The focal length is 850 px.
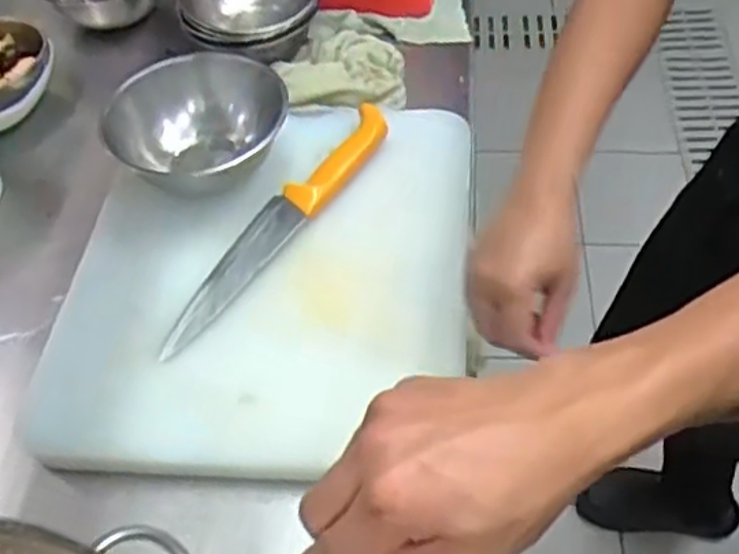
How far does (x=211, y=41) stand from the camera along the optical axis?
890 millimetres

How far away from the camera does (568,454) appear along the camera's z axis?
336mm

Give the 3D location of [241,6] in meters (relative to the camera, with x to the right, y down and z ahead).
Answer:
(-0.144, -0.306, 0.952)

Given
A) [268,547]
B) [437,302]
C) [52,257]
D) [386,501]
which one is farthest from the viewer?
[52,257]

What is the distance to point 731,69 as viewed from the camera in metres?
1.893

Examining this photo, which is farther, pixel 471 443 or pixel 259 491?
pixel 259 491

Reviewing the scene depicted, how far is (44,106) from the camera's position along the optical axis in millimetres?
961

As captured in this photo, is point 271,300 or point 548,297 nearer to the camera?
point 548,297

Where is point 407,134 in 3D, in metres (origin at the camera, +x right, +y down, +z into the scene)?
(0.036, -0.135, 0.801)

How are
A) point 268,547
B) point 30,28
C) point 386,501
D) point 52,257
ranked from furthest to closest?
1. point 30,28
2. point 52,257
3. point 268,547
4. point 386,501

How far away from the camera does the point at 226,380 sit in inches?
25.55

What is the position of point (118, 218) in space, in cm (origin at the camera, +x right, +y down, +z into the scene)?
(-22.6, -5.3, 76.1)

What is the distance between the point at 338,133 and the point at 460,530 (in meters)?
0.577

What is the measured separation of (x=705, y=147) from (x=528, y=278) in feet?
5.276

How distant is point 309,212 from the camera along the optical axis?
0.749 metres

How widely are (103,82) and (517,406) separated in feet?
2.618

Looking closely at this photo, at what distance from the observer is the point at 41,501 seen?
0.652 meters

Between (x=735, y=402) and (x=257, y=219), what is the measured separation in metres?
0.483

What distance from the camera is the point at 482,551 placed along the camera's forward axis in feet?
1.105

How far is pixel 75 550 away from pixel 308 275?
0.342 meters

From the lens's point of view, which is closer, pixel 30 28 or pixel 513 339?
pixel 513 339

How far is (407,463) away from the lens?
0.330m

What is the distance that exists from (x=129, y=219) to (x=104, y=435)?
21.9 centimetres
